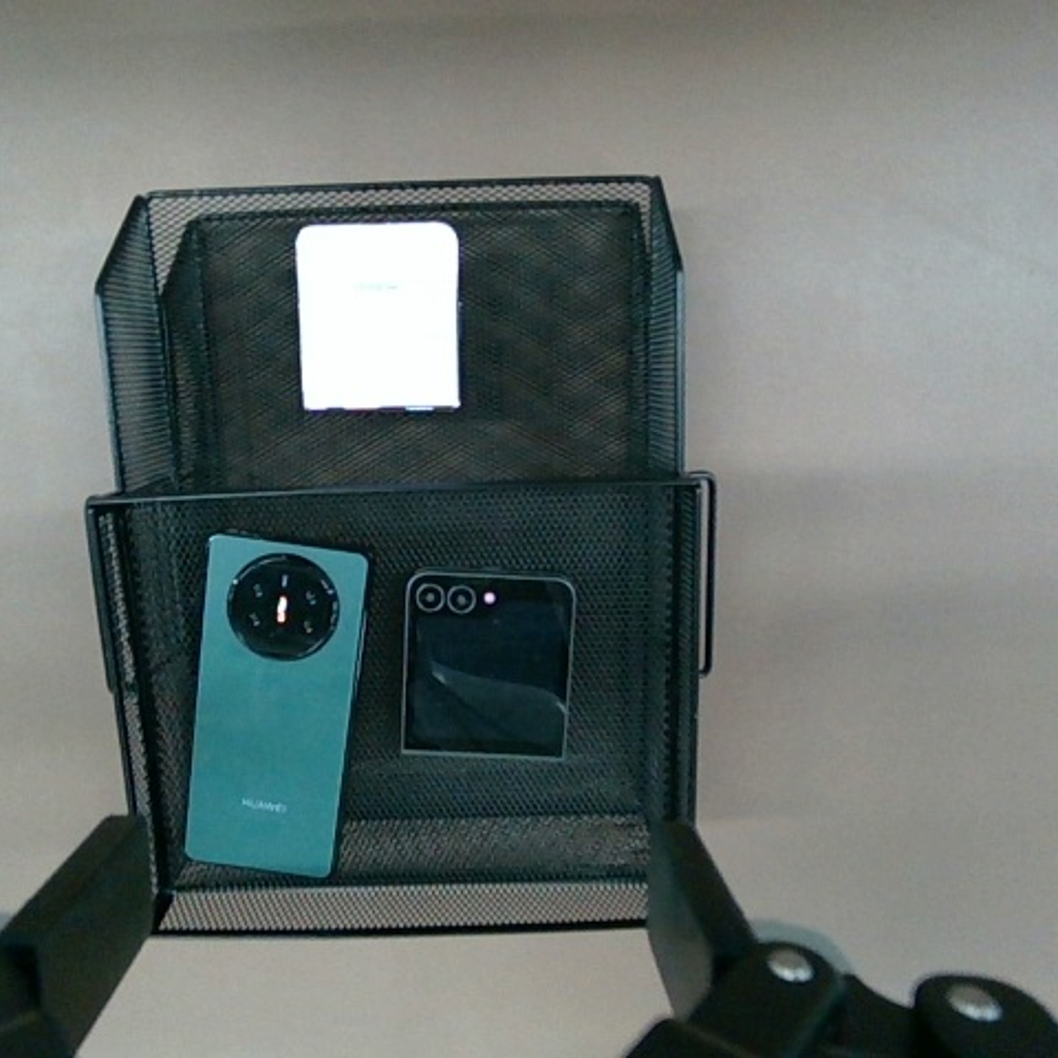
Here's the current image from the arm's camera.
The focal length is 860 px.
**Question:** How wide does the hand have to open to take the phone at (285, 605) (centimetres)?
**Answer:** 6.8

